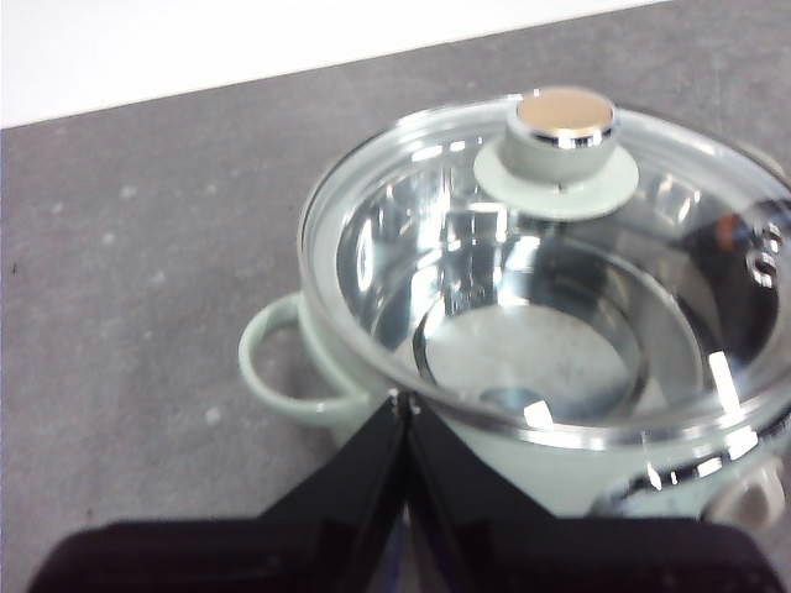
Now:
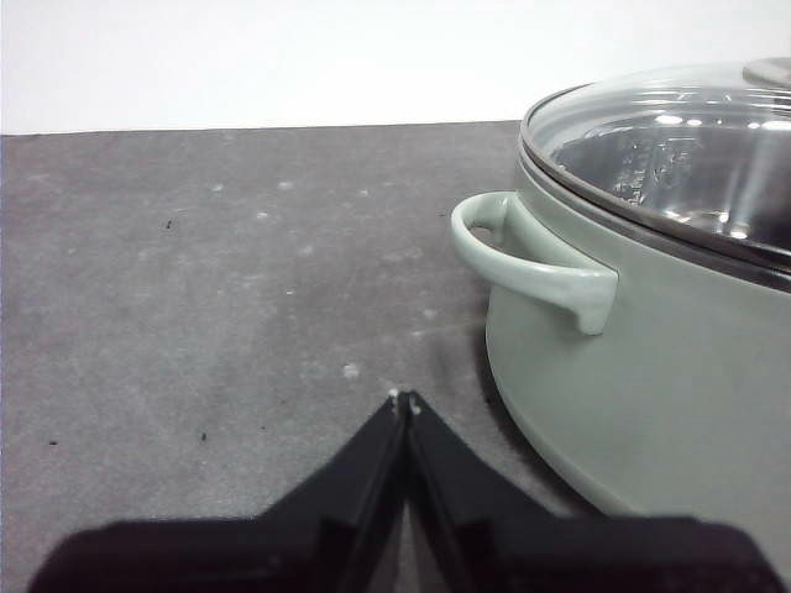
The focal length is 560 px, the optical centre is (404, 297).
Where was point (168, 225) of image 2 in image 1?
[14, 269]
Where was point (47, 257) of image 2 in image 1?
out of view
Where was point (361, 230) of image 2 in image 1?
[212, 242]
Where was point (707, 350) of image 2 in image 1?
hidden
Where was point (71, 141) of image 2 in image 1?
out of view
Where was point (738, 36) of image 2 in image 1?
out of view
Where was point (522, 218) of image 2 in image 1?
[304, 327]
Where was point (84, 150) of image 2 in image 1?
out of view
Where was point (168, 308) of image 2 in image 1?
[32, 377]
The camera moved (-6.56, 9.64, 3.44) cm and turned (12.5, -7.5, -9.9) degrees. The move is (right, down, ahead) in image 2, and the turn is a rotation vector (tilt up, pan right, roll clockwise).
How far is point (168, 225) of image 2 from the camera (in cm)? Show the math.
Match in image 1: (14, 269)
Lens distortion: small
With the camera's turn undone = (14, 269) rotated by (-12.5, 7.5, 9.9) degrees = (113, 333)
Disparity in y = 333 - 225 = 108 px
Pixels from centre = 333 - 297 = 36 px
Depth = (focal length * move down - pixels from centre * move ahead) / disparity = (560 * 9.64 - 36 * 3.44) / 108 = (5398.4 - 123.84) / 108 = 5274.56 / 108 = 48.8 cm
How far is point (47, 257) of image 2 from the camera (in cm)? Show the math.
Match in image 1: out of view, so can't triangulate
Depth: about 43.6 cm
